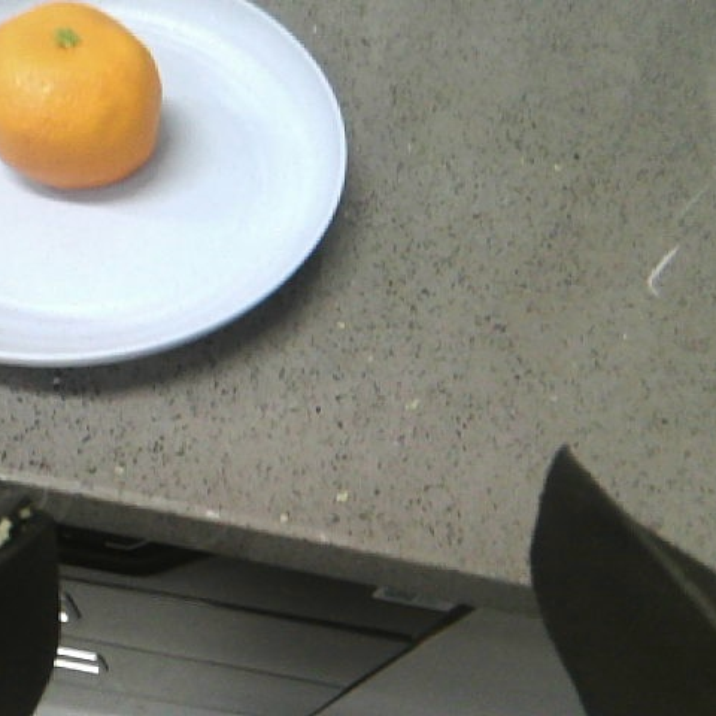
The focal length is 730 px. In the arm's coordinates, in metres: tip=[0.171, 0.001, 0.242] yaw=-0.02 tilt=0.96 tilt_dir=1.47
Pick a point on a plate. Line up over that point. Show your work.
Plate: at (193, 224)
Where the gripper would land: (251, 690)
Offset right in the image ~ -0.028 m
Offset up in the image ~ 0.180 m
Image right, in the arm's axes = (cos(yaw), sin(yaw)) = (cos(-0.02), sin(-0.02)) = (1.000, -0.020)
Image up, in the arm's axes = (-sin(yaw), cos(yaw)) = (0.020, 1.000)
Move = offset right * image right + offset up * image up = -0.028 * (1.000, -0.020) + 0.180 * (0.020, 1.000) = (-0.024, 0.181) m
Target = tip + move = (0.171, 0.001) + (-0.024, 0.181) = (0.147, 0.182) m
Distance to move = sqrt((-0.024)**2 + 0.181**2) = 0.183 m
Lined up already (within 0.02 m)? 0.183 >= 0.02, so no
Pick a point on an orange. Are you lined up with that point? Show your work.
Orange: at (67, 97)
Where the gripper would land: (251, 690)
Offset right in the image ~ -0.073 m
Offset up in the image ~ 0.190 m
Image right, in the arm's axes = (cos(yaw), sin(yaw)) = (cos(-0.02), sin(-0.02)) = (1.000, -0.020)
Image up, in the arm's axes = (-sin(yaw), cos(yaw)) = (0.020, 1.000)
Move = offset right * image right + offset up * image up = -0.073 * (1.000, -0.020) + 0.190 * (0.020, 1.000) = (-0.069, 0.191) m
Target = tip + move = (0.171, 0.001) + (-0.069, 0.191) = (0.102, 0.192) m
Distance to move = sqrt((-0.069)**2 + 0.191**2) = 0.203 m
Lined up (within 0.02 m)? 0.203 >= 0.02, so no
